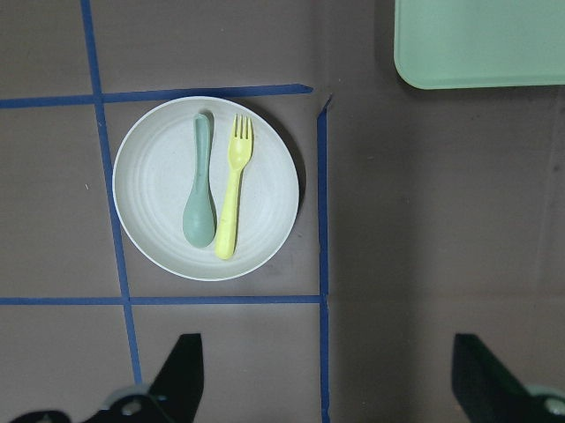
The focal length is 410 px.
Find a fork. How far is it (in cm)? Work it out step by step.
Pixel: (240, 149)
Endpoints: (221, 258), (246, 117)
Apparent size = √((246 - 221)² + (258 - 117)²) = 143 px
Real size ≈ 15.8 cm
Distance = focal length · real size / apparent size = 410 · 15.8 / 143 = 45.3 cm
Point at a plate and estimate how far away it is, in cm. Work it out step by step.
Pixel: (155, 159)
Endpoints: (113, 189), (297, 189)
Apparent size = 297 - 113 = 184 px
Real size ≈ 20.0 cm
Distance = focal length · real size / apparent size = 410 · 20.0 / 184 = 44.6 cm
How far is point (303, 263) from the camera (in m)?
0.475
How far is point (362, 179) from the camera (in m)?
0.446
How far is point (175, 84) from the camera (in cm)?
43.7
